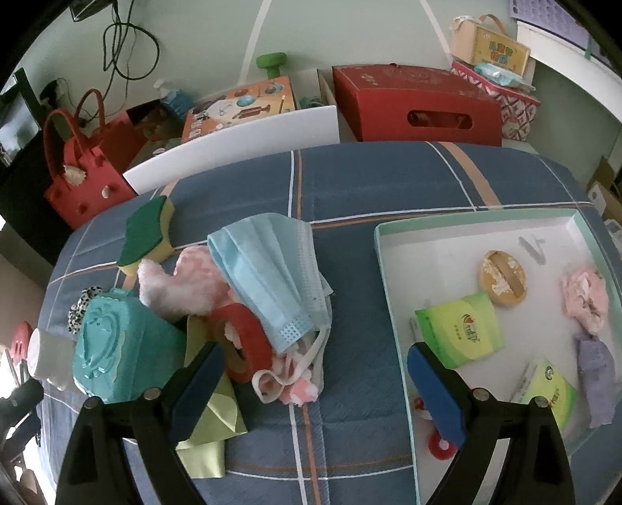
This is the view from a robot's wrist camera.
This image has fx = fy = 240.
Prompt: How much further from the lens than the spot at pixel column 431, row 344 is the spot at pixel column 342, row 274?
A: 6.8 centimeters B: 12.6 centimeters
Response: A

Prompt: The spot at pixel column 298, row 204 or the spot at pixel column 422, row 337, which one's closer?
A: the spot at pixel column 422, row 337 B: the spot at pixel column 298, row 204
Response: A

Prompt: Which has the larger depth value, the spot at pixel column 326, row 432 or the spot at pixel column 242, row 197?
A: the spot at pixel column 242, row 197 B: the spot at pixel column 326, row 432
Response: A

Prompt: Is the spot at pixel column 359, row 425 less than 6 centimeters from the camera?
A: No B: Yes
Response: A

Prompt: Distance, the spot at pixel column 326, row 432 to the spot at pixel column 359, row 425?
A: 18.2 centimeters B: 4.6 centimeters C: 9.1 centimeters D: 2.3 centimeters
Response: D

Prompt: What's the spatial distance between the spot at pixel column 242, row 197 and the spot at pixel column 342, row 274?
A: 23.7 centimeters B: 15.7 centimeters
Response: B

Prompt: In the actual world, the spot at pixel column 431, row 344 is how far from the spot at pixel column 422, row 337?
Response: 0.8 centimeters.

